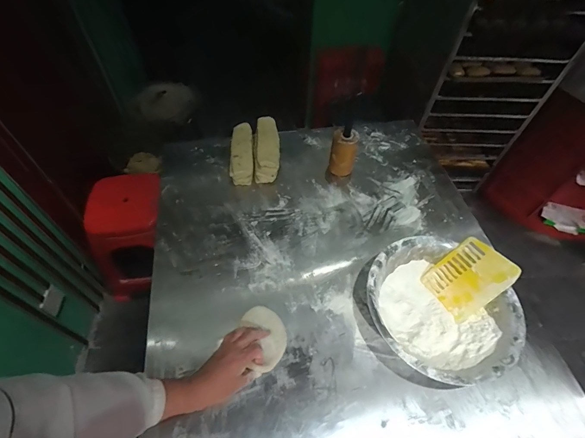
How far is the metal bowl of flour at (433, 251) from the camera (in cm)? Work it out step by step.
Endpoints: (369, 310), (523, 310)
Real size ≈ 30.8 cm
Size in the image = 523 - 369 = 154 px
Focal length ≈ 320 px
Distance from the camera = focal length · real size / size in the image = 320 · 30.8 / 154 = 64.0 cm
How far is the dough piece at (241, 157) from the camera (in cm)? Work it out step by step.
Endpoints: (241, 123), (241, 185)
Real size ≈ 17.7 cm
Size in the image = 185 - 123 = 62 px
Distance from the camera = focal length · real size / size in the image = 320 · 17.7 / 62 = 91.4 cm
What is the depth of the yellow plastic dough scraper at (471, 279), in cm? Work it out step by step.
Endpoints: (439, 301), (501, 254)
Real size ≈ 16.0 cm
Size in the image = √((501 - 439)² + (301 - 254)²) = 78 px
Distance from the camera = focal length · real size / size in the image = 320 · 16.0 / 78 = 65.6 cm
